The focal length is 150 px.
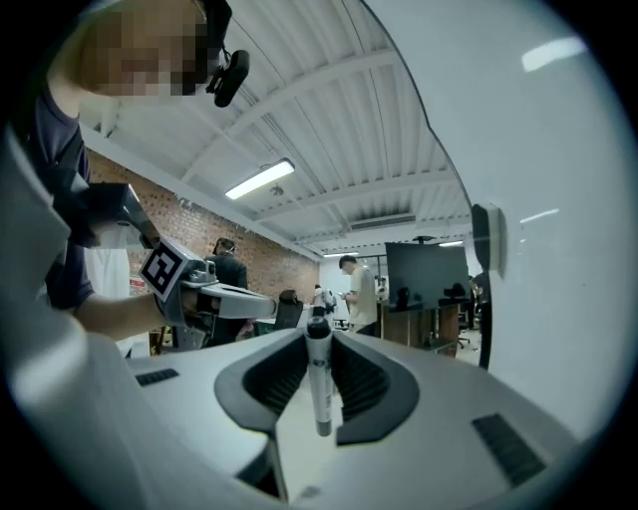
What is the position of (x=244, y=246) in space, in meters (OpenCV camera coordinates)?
(-1.564, -0.115, 2.972)

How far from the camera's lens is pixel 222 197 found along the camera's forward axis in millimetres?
2508

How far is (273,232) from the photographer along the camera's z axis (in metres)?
3.81

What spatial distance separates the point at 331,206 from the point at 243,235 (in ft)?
6.43

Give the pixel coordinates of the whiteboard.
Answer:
[558, 198]

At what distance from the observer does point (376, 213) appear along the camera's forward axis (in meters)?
3.31

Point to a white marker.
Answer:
(320,389)

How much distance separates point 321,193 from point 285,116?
4.850 feet

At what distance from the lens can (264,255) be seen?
3507 mm

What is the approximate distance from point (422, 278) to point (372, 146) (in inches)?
67.31

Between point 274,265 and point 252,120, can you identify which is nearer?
point 252,120

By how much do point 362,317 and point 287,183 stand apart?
2297 millimetres

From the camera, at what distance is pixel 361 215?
3422 millimetres

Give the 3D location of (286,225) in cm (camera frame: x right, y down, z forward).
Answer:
(-86.3, -70.7, 392.1)

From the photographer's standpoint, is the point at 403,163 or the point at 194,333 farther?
the point at 403,163

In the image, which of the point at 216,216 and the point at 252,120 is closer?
the point at 252,120

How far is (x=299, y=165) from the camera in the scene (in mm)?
1987

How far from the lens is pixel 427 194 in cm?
245.7

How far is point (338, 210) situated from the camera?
3.26 m
